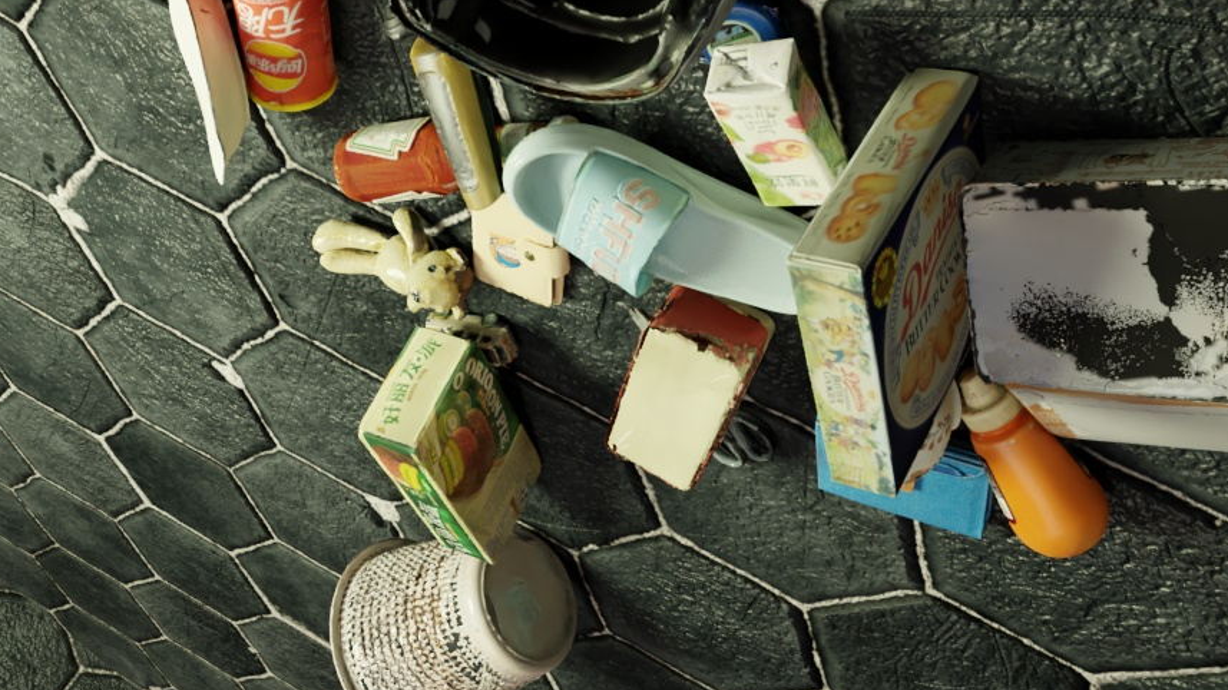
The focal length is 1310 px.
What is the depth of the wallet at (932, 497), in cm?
100.5
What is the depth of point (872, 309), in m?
0.749
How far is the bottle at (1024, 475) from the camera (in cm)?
91.3
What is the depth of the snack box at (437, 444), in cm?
118.4
